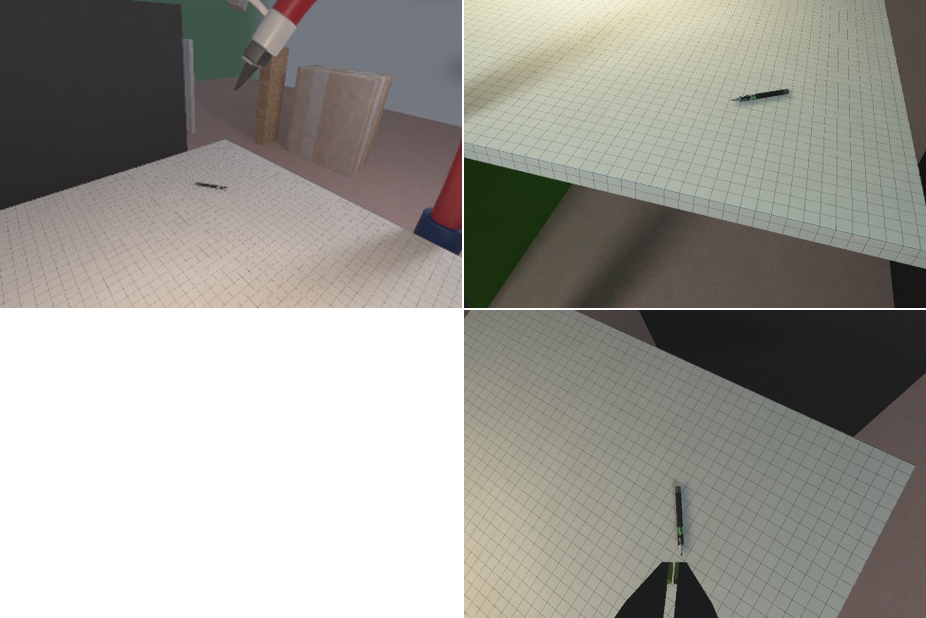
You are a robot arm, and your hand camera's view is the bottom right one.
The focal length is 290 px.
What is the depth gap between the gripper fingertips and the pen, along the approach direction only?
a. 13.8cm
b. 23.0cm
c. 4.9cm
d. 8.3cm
b
